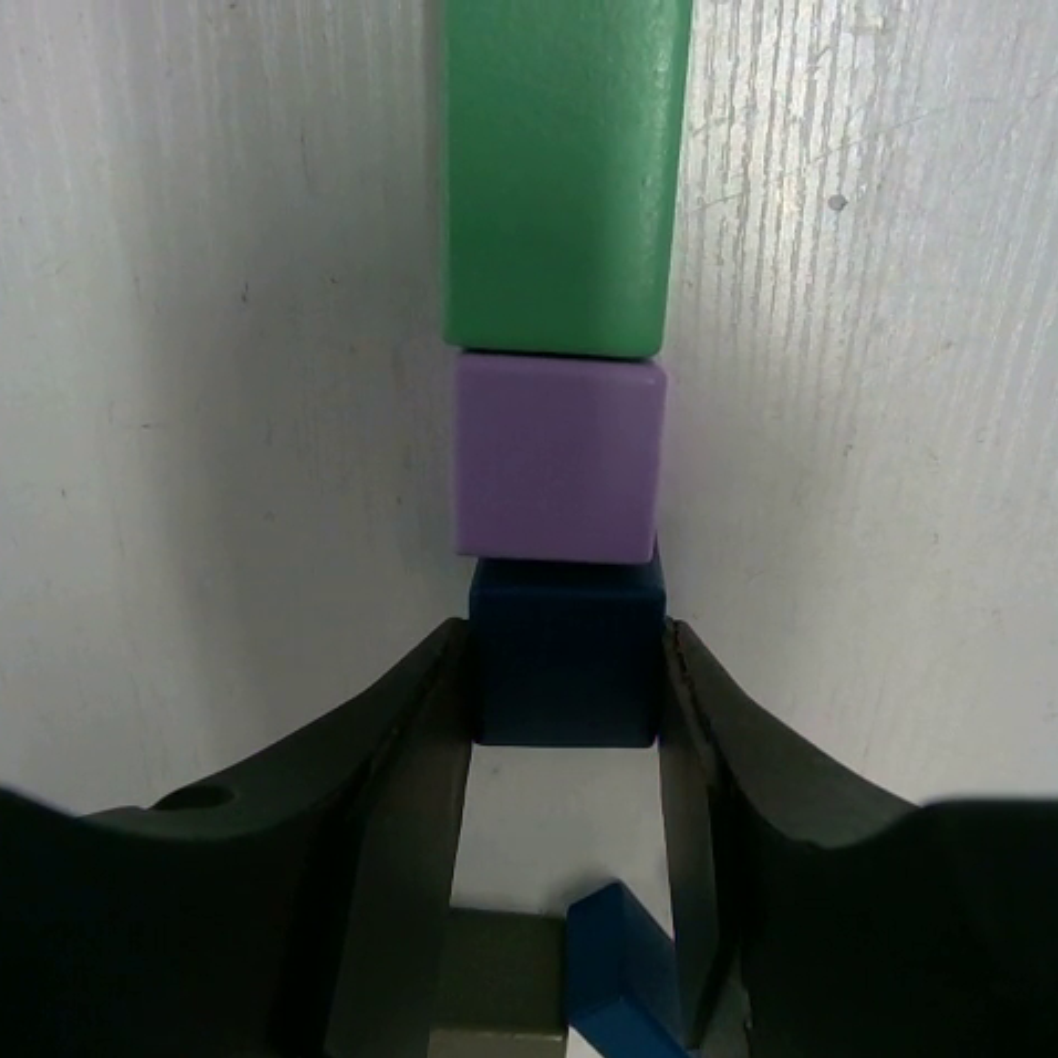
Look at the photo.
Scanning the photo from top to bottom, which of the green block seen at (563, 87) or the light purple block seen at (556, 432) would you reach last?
the light purple block

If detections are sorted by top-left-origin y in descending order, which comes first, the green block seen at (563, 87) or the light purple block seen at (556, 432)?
the light purple block

